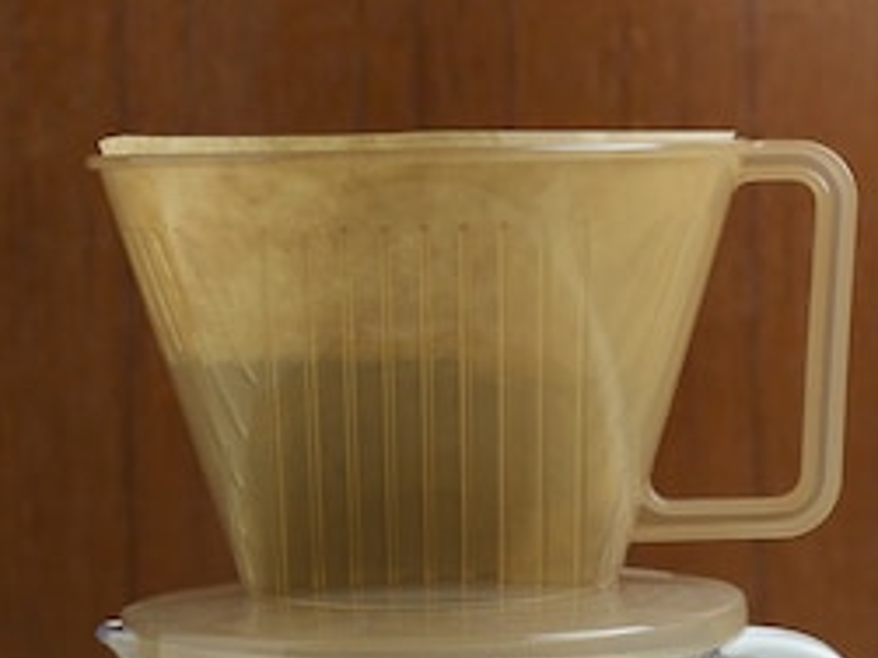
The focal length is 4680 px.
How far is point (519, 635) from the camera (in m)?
0.73
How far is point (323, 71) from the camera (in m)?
0.91
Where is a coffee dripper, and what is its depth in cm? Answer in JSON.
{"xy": [466, 638], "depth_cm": 73.1}
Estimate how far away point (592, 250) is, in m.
0.75
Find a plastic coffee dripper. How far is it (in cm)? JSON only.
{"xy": [459, 344], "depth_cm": 74.9}
